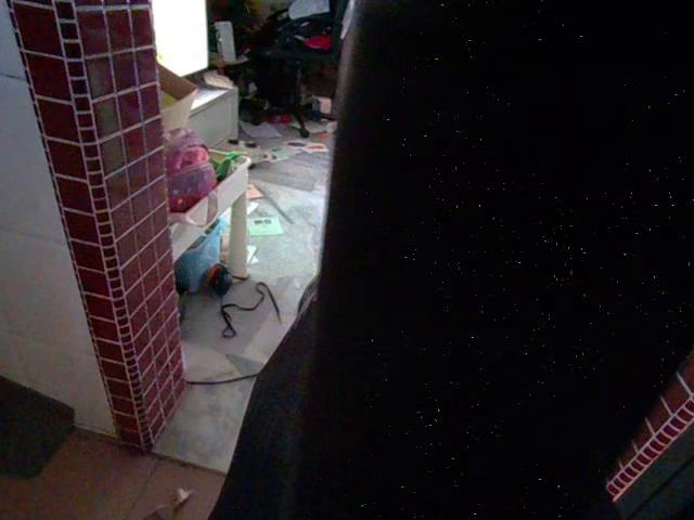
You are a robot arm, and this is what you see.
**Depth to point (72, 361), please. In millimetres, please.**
800 millimetres

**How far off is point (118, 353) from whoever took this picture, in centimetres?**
73.7 centimetres

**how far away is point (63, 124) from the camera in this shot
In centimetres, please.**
52.4 centimetres

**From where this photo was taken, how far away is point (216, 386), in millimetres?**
1059 millimetres

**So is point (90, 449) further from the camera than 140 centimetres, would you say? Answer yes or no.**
no

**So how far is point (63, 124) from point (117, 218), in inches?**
5.6 inches

